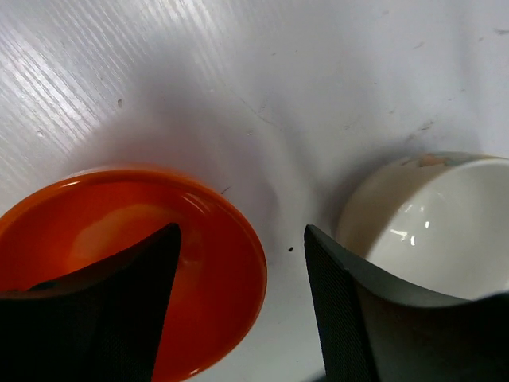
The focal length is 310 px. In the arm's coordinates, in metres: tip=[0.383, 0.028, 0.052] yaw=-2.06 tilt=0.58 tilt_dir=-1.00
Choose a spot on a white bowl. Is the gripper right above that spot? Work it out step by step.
White bowl: at (428, 218)
Where the gripper would land: (240, 229)
Offset right in the image ≈ 0.145 m
Offset up in the image ≈ -0.026 m, ignoring height (the point only appears above the landing spot because of the viewpoint)
Image right, in the arm's axes = (cos(yaw), sin(yaw)) = (cos(-2.06), sin(-2.06)) = (-0.470, -0.883)
Image up, in the arm's axes = (-sin(yaw), cos(yaw)) = (0.883, -0.470)
Move = offset right · image right + offset up · image up = 0.145 · (-0.470, -0.883) + (-0.026) · (0.883, -0.470) = (-0.091, -0.116) m
Target = tip + move = (0.383, 0.028) + (-0.091, -0.116) = (0.292, -0.088) m
Distance to move = √((-0.091)² + (-0.116)²) = 0.147 m
Lined up (within 0.02 m)? 0.147 ≥ 0.02, so no
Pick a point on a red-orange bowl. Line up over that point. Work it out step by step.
Red-orange bowl: at (91, 215)
Where the gripper would land: (240, 229)
Offset right in the image ≈ -0.068 m
Offset up in the image ≈ 0.005 m
Image right, in the arm's axes = (cos(yaw), sin(yaw)) = (cos(-2.06), sin(-2.06)) = (-0.470, -0.883)
Image up, in the arm's axes = (-sin(yaw), cos(yaw)) = (0.883, -0.470)
Move = offset right · image right + offset up · image up = -0.068 · (-0.470, -0.883) + 0.005 · (0.883, -0.470) = (0.036, 0.058) m
Target = tip + move = (0.383, 0.028) + (0.036, 0.058) = (0.419, 0.086) m
Distance to move = √(0.036² + 0.058²) = 0.068 m
Lined up before the move (within 0.02 m)? 0.068 ≥ 0.02, so no
